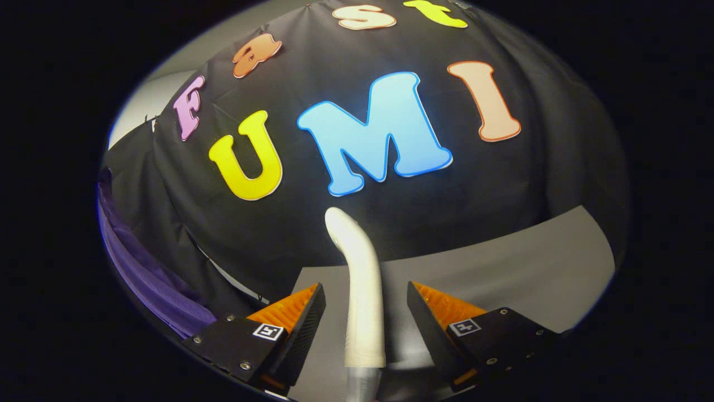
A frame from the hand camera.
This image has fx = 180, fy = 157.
Q: What depth would a depth sensor at the camera report for the black cloth wall @ (390, 224), in inches?
A: 21.5 inches
Q: What depth would a depth sensor at the camera report for the spot at (377, 79), in inches?
A: 13.9 inches
Q: What depth would a depth sensor at the camera report for the spot at (289, 252), in inches?
A: 26.4 inches
Q: What depth would a depth sensor at the camera report for the spot at (283, 112), in inches?
A: 17.1 inches
Q: What depth would a depth sensor at the camera report for the spot at (295, 321), in inches?
A: 3.3 inches
Q: What depth would a depth sensor at the camera report for the spot at (215, 143), in inches?
A: 19.1 inches
Q: The spot at (238, 120) closer than 11 inches to the lens? Return a boolean.
A: false
Q: From where this photo was taken, how far away is the spot at (446, 284), in inches?
A: 7.7 inches
